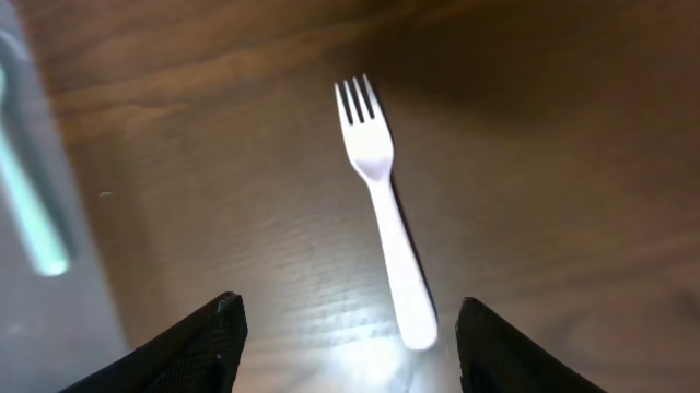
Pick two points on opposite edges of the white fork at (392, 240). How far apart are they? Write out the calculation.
Actual size: about 16.8 cm
Edges: (352, 78), (420, 349)
Apparent size = sqrt((420 - 352)^2 + (349 - 78)^2) = 279 px
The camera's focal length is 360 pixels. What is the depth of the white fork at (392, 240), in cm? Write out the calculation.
Depth = focal length * actual size / apparent size = 360 * 16.8 / 279 = 21.7 cm
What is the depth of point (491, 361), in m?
0.073
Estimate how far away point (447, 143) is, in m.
0.198
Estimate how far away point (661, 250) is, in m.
0.193
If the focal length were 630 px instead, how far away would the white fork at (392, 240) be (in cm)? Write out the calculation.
Depth = focal length * actual size / apparent size = 630 * 16.8 / 279 = 37.9 cm
